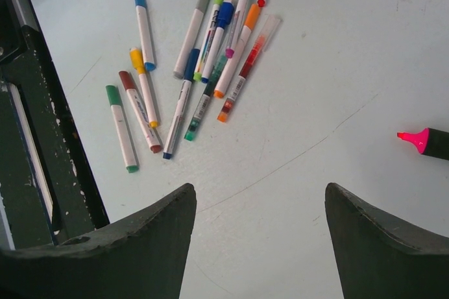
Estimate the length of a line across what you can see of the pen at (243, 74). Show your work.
Physical span ≈ 14.3 cm
Endpoints: (219, 120), (276, 16)
Apparent span = √((276 − 219)² + (120 − 16)²) = 119 px
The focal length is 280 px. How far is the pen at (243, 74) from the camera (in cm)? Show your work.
Distance = focal length × physical span / apparent span = 280 × 14.3 / 119 = 33.6 cm
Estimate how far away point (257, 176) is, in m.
0.318
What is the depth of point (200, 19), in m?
0.355
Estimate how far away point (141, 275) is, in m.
0.083
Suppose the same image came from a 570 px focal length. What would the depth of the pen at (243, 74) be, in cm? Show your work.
Distance = focal length × physical span / apparent span = 570 × 14.3 / 119 = 68.5 cm
